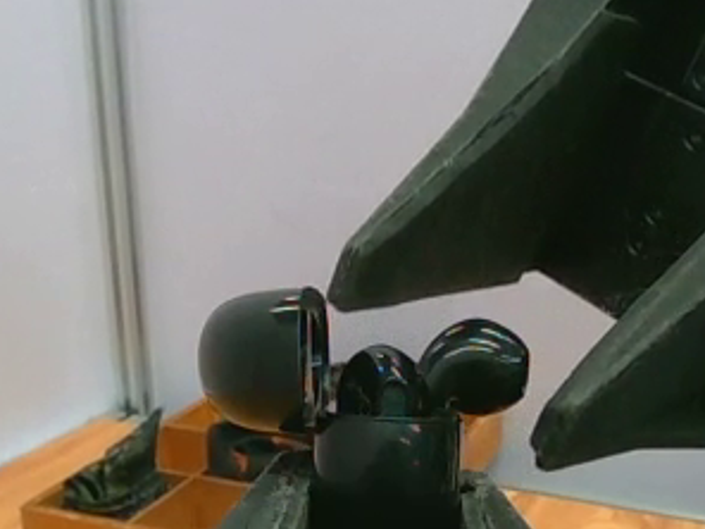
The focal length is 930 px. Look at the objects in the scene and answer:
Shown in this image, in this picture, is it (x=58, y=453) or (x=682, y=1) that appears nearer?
(x=682, y=1)

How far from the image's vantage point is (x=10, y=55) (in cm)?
87.4

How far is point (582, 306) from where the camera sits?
82.1 centimetres

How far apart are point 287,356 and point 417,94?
2.469ft

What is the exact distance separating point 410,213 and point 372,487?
0.061 metres

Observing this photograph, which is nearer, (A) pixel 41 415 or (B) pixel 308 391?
(B) pixel 308 391

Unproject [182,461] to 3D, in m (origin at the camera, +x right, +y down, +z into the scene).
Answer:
(-0.146, 0.169, 0.792)

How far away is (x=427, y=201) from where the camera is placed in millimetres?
166

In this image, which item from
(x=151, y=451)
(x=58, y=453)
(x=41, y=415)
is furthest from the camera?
(x=41, y=415)

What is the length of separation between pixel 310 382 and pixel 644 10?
11.5cm

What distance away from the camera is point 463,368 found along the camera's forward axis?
132 millimetres

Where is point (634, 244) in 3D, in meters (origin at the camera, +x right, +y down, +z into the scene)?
(0.063, -0.004, 0.208)

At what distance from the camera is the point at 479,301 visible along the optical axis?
2.824ft

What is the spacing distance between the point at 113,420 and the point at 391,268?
2.771 ft

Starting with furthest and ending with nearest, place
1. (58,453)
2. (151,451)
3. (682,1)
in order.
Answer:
1. (58,453)
2. (151,451)
3. (682,1)

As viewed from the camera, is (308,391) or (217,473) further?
(217,473)

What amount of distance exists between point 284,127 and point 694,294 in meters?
0.797

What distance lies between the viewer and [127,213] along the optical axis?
1004 mm

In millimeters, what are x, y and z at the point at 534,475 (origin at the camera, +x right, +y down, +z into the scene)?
(172, 199, 858)

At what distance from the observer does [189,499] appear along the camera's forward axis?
2.243 feet

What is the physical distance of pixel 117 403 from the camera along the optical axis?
1.038 metres

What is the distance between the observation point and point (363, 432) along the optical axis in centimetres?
11.7

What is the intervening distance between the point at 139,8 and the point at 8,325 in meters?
0.340
